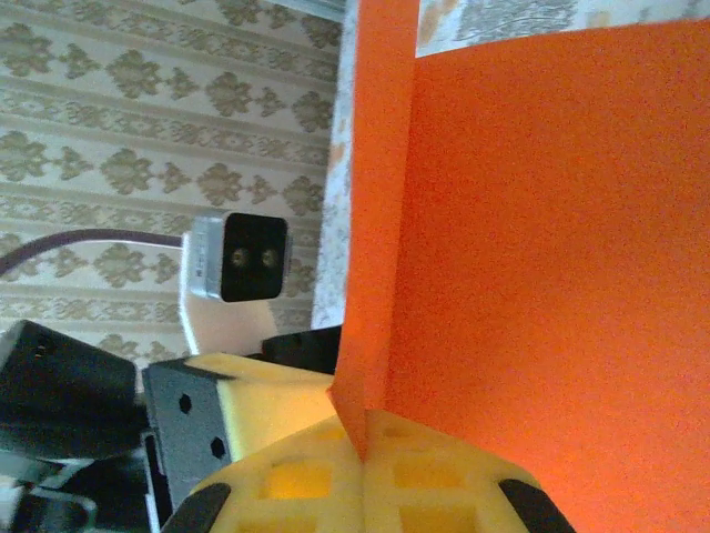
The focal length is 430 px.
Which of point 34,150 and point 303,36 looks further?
point 303,36

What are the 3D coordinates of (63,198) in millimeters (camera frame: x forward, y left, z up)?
(617, 424, 98)

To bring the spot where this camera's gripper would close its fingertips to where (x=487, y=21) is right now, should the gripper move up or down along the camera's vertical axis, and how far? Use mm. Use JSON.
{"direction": "up", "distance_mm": 222}

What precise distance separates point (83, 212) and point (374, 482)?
0.704 m

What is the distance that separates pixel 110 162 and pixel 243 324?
553 mm

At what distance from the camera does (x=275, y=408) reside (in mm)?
116

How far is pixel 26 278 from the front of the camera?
0.612 metres

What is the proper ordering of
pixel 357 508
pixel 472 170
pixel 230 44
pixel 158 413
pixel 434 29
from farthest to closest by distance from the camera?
pixel 230 44 → pixel 434 29 → pixel 472 170 → pixel 158 413 → pixel 357 508

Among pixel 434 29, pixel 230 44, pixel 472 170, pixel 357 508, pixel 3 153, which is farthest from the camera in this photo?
pixel 230 44

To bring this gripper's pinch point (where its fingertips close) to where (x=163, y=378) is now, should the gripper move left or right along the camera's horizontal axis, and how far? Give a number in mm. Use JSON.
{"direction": "left", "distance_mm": 61}

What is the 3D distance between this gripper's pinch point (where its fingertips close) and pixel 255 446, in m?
0.037

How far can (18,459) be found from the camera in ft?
0.615

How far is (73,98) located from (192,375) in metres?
0.660

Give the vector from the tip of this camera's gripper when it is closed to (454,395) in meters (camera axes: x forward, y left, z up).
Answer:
(0.062, -0.033, -0.011)

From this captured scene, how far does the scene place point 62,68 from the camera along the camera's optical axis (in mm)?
600

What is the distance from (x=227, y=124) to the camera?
68.3cm

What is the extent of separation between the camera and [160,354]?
27.03 inches

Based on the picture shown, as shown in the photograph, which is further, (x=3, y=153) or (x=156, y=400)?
(x=3, y=153)

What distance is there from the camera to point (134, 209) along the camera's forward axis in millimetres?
651

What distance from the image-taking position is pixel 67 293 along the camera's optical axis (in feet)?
2.074

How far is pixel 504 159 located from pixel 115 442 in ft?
0.690

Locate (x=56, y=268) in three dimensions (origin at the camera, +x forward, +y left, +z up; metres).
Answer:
(0.623, 0.440, -0.003)

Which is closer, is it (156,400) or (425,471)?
(425,471)

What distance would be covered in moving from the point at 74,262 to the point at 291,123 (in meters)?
0.392

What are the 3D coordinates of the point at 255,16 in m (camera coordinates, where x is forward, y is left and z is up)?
(0.678, 0.162, 0.394)

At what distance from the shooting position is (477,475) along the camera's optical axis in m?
0.064

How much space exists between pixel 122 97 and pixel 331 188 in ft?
1.091
